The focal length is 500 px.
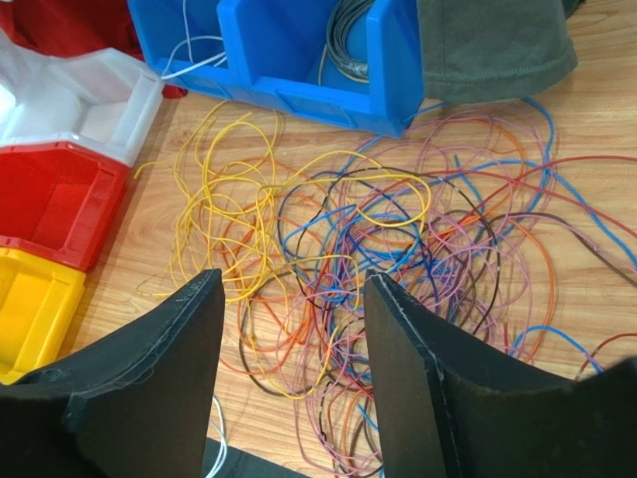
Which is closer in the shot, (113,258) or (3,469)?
(3,469)

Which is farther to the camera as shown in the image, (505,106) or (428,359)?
(505,106)

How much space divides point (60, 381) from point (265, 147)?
426 millimetres

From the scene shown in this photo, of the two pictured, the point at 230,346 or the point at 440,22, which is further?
the point at 230,346

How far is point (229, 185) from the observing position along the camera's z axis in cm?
48.2

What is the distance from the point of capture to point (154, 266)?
0.485 m

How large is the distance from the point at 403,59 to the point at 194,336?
294 millimetres

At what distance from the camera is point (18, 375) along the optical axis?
449mm

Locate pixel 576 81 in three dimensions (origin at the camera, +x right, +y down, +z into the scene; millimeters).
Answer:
(183, -112, 361)

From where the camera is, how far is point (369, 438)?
0.329m

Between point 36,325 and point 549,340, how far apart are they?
43.9cm

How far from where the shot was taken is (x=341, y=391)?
0.345 meters

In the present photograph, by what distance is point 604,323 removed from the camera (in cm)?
29.6

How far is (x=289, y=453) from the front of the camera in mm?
350

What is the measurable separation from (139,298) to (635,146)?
0.423 metres

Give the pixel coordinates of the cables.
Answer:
(386, 240)

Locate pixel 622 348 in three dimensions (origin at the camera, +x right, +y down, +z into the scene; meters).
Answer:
(0.169, 0.061, 0.287)

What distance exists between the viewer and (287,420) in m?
0.361
